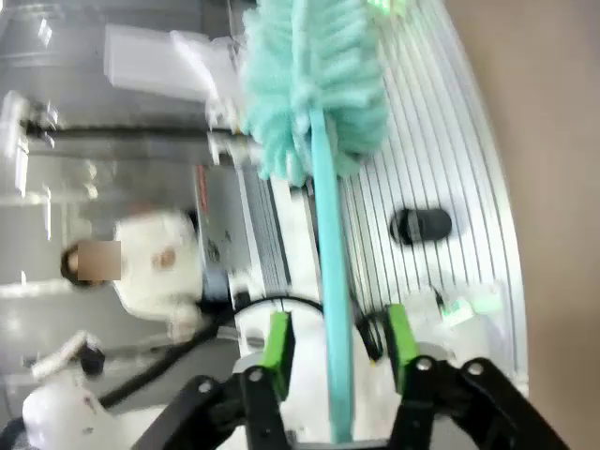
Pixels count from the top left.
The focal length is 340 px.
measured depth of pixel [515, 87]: 34 centimeters
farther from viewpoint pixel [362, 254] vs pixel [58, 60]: pixel [58, 60]
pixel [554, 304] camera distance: 33 centimeters
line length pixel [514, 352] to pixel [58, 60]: 373 centimeters
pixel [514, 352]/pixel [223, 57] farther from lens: pixel [223, 57]
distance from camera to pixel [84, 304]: 219 centimeters
